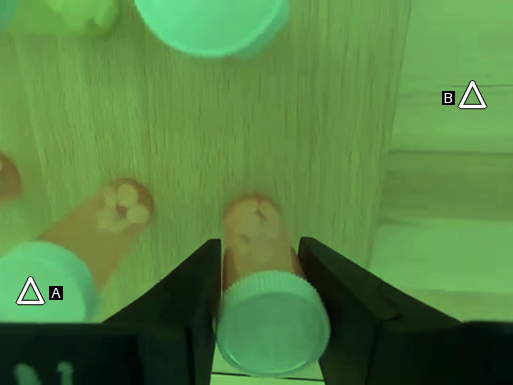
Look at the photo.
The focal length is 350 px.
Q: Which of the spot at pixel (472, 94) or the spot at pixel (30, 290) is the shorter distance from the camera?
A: The spot at pixel (30, 290).
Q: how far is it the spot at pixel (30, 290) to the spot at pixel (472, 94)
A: 18.4 cm.
